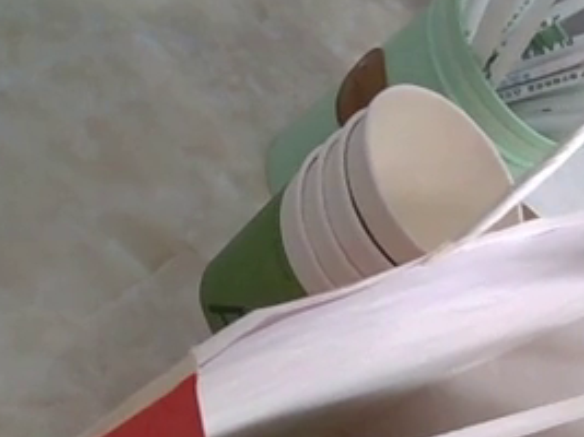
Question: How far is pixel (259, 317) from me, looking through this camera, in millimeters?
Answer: Around 117 millimeters

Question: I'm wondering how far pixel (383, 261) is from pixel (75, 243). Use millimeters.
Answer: Around 164 millimeters

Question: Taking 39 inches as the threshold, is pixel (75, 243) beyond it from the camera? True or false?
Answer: False

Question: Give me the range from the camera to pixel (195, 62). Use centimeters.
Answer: Around 52.1 centimeters

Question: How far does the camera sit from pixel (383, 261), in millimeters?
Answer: Around 328 millimeters

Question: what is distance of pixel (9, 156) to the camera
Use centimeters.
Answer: Around 41.7 centimeters

